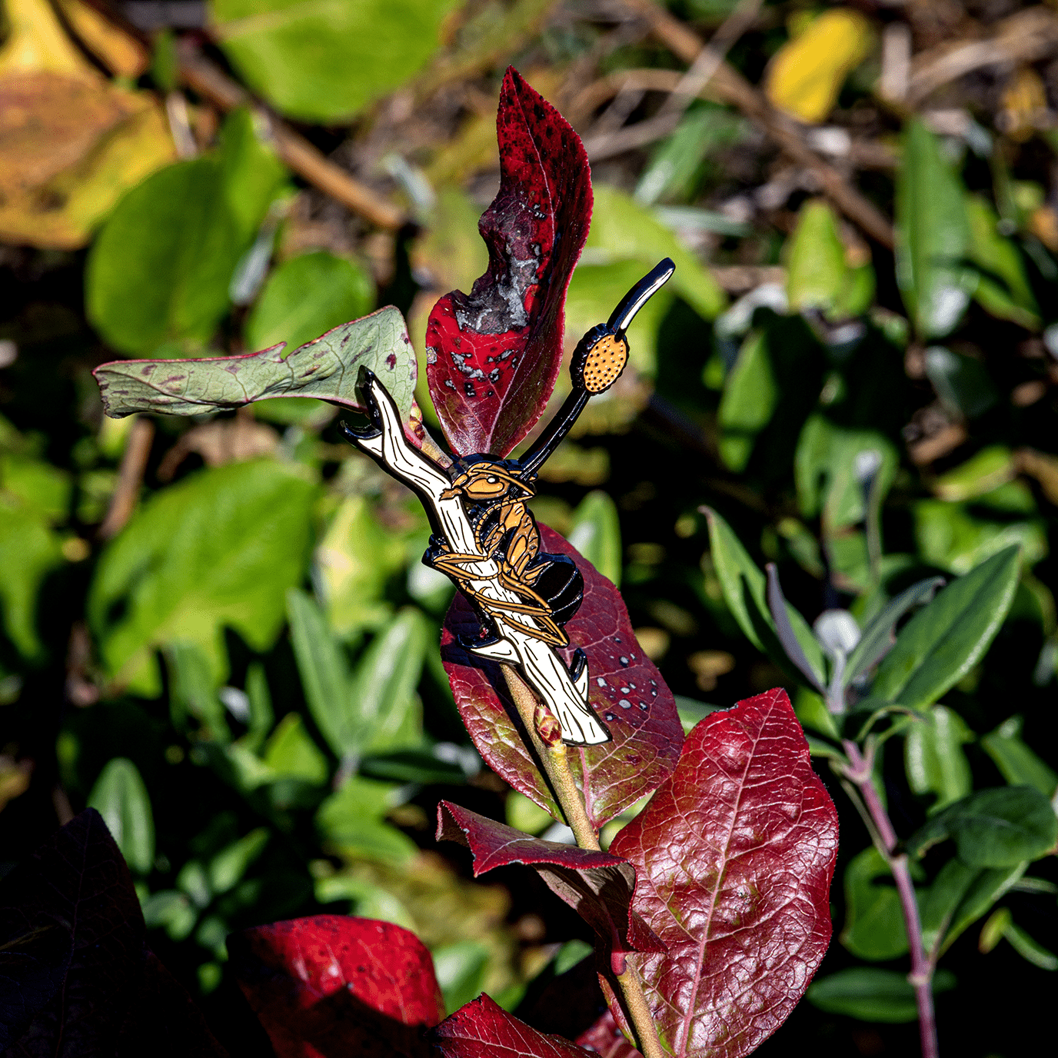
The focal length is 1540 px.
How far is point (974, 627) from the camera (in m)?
0.222
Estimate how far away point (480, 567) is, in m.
0.163
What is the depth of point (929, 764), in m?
0.252
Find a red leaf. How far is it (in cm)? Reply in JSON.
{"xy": [515, 283], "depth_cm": 17.0}
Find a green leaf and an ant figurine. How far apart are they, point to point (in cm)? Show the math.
Green leaf: pixel (267, 373), depth: about 15.3 cm
Ant figurine: pixel (511, 529), depth: about 16.5 cm
Gap across the image: about 2.9 cm
Depth gap = 16.5 - 15.3 = 1.2 cm
Total distance = sqrt(gap across the image^2 + depth gap^2) = sqrt(2.9^2 + 1.2^2) = 3.1 cm
